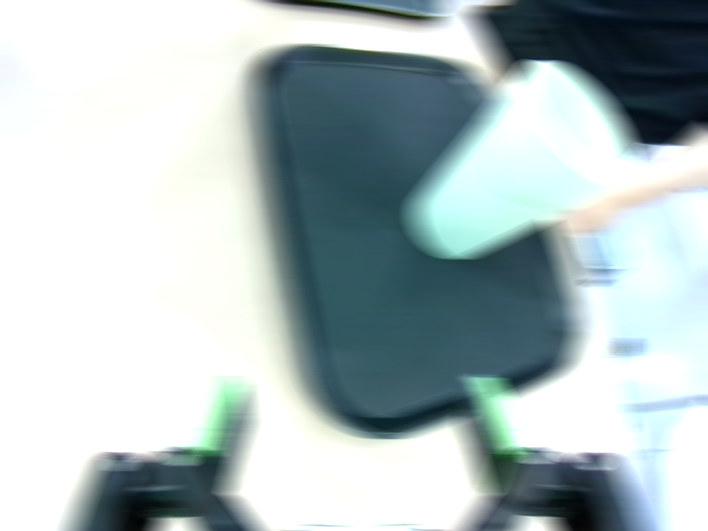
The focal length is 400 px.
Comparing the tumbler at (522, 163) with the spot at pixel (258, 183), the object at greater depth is the spot at pixel (258, 183).
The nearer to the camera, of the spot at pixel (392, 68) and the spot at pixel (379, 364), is the spot at pixel (379, 364).
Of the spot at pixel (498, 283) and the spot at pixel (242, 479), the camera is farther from the spot at pixel (498, 283).
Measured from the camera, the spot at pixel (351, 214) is 30.9 centimeters away.
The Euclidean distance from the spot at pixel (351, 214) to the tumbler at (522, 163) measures 14.5 centimeters.
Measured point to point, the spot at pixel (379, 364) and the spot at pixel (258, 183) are 16.4 centimeters apart.
